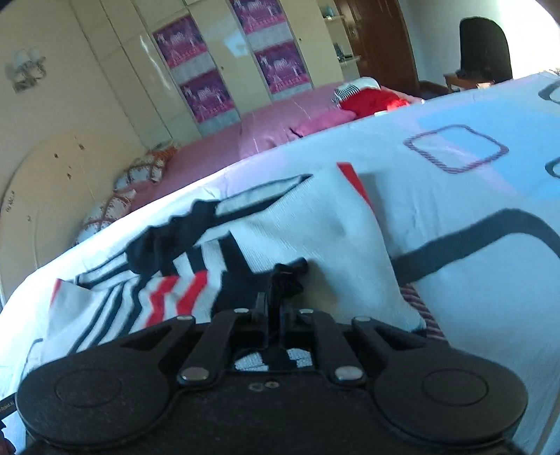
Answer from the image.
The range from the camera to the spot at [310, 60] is 200.9 cm.
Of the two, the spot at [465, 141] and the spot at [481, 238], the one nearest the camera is the spot at [481, 238].
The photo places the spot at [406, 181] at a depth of 24.3 cm.
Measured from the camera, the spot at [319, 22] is 176.5 cm away.
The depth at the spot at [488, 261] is 14.8 cm.
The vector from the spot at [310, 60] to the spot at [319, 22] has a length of 41.0 cm.
